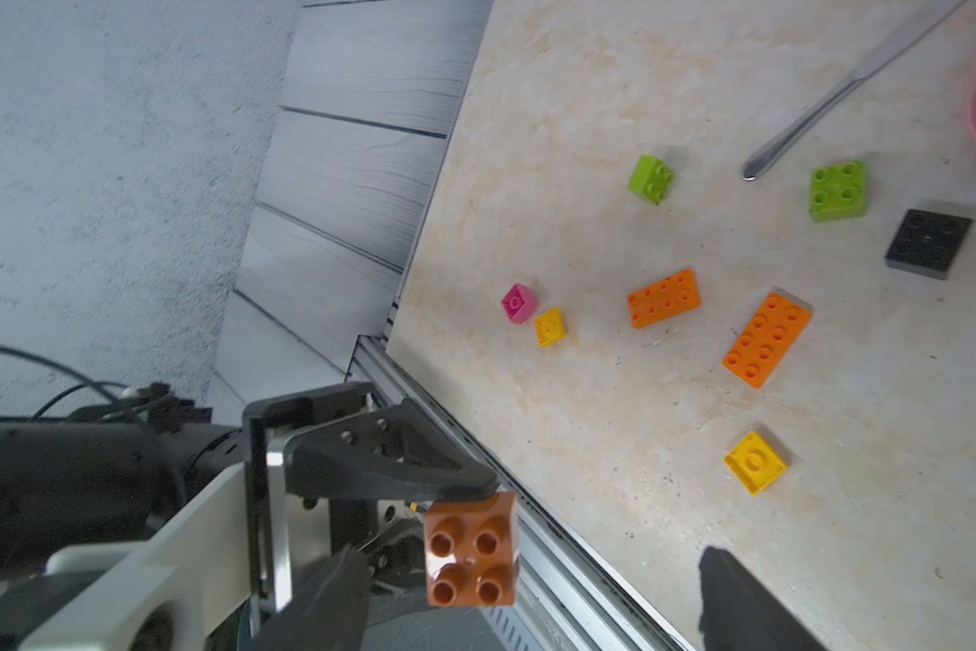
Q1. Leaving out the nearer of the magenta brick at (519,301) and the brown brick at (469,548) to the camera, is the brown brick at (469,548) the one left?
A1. no

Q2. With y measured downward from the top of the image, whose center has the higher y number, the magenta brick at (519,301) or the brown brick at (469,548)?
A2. the brown brick

